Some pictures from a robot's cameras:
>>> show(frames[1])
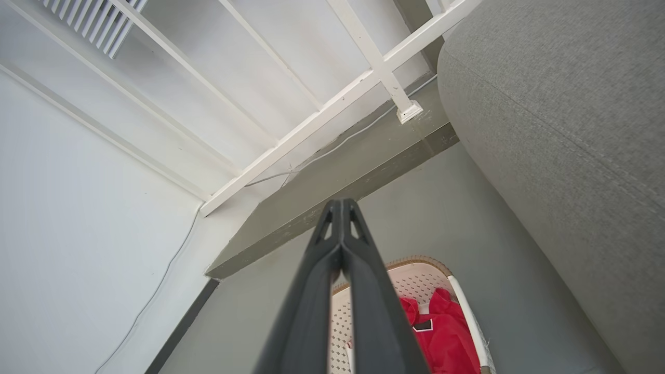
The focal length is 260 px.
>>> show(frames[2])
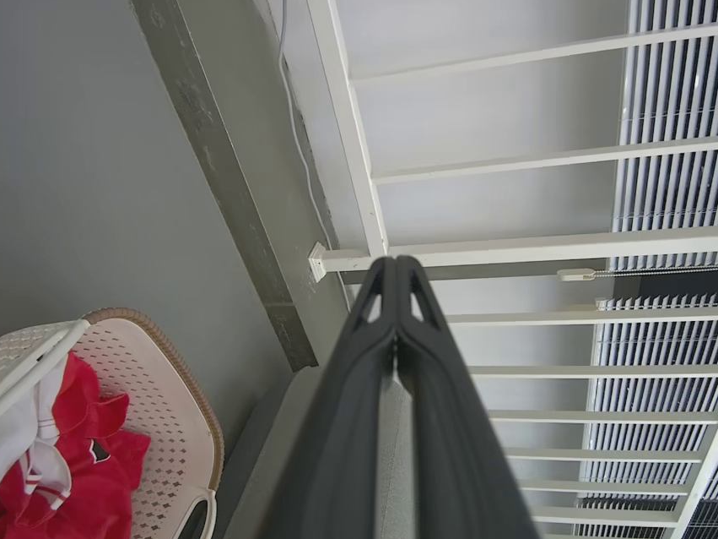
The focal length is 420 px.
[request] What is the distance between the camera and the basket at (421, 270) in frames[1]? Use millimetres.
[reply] 407 mm
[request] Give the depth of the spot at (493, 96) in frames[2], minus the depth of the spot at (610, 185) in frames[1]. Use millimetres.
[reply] 747 mm
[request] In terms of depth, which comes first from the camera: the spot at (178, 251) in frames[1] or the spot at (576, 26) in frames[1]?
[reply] The spot at (576, 26) in frames[1]
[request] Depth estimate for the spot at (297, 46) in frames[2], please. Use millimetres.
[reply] 896 mm
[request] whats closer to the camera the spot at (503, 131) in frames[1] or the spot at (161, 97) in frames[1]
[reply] The spot at (503, 131) in frames[1]
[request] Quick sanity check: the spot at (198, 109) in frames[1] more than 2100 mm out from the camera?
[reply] No
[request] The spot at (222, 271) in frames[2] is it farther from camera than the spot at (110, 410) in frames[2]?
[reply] Yes
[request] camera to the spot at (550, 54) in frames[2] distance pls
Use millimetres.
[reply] 607 mm
